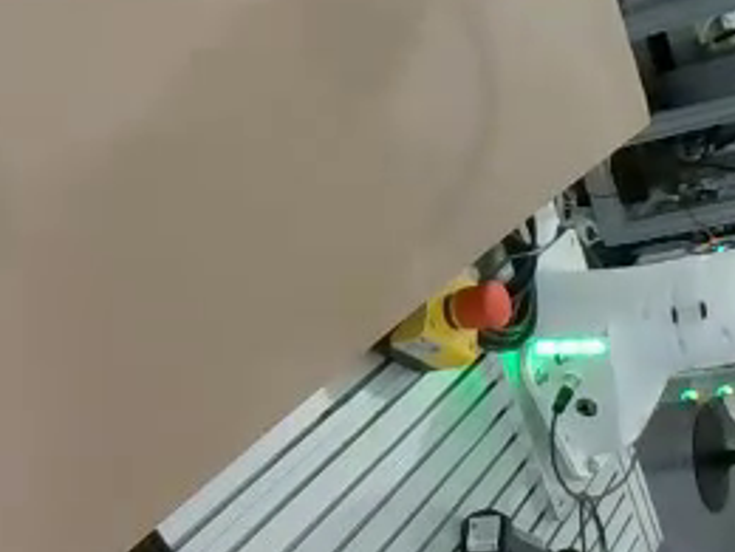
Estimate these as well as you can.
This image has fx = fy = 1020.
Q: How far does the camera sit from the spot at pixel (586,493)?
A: The camera is 102.1 cm from the spot at pixel (586,493).
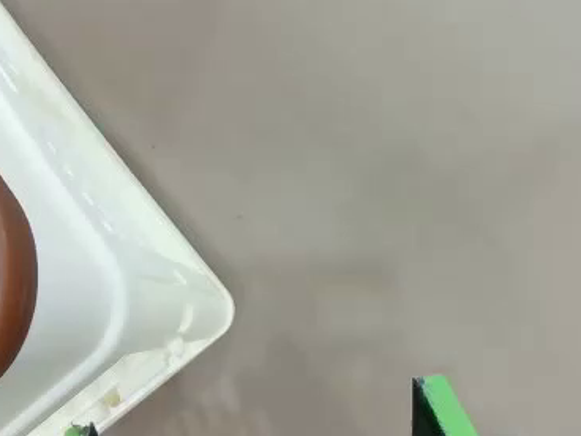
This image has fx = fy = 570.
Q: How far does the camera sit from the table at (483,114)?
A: The camera is 27.6 cm from the table at (483,114).
